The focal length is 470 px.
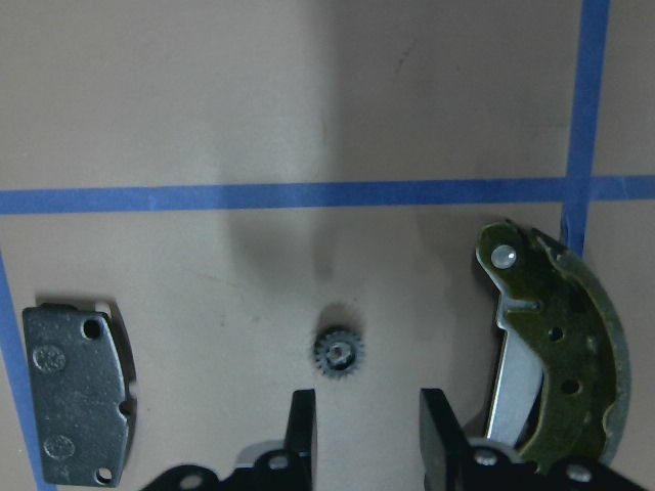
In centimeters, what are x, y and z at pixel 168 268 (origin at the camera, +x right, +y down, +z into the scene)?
(-6.8, 0.9, 19.9)

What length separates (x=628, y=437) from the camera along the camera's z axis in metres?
0.224

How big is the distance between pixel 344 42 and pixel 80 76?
0.326 feet

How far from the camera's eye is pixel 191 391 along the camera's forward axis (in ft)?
0.709

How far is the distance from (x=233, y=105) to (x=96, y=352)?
0.118m

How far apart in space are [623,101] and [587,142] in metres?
0.019

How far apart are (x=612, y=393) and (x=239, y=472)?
5.88 inches

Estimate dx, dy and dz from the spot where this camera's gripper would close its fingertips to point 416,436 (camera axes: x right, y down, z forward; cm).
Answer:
(2.8, 3.1, 6.3)

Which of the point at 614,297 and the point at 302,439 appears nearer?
the point at 302,439

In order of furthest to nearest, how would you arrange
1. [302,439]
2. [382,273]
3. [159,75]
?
[382,273] > [159,75] > [302,439]

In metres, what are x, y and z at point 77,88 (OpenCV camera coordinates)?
(-0.095, -0.060, 0.179)

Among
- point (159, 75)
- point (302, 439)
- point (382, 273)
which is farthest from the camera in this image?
point (382, 273)

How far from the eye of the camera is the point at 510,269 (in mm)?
180

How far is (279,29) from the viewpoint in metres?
0.173

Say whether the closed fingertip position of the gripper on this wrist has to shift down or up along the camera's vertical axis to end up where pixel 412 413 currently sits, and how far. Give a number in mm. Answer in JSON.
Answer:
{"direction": "down", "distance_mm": 20}

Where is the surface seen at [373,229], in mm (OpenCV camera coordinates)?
(18, -7, 194)

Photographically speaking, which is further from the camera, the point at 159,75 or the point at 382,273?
the point at 382,273

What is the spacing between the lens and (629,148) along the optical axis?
185 millimetres

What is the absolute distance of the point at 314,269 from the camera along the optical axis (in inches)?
7.85

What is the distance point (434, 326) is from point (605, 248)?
0.078 meters

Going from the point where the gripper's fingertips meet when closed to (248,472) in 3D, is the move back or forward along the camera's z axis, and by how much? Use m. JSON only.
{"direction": "back", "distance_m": 0.050}

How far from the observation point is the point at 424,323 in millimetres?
206

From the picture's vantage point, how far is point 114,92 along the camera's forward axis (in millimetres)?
179

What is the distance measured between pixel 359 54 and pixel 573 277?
11.2 cm

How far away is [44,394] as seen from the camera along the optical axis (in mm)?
206

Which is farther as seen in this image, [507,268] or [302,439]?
[507,268]

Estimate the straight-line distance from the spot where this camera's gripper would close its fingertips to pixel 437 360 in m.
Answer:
0.063
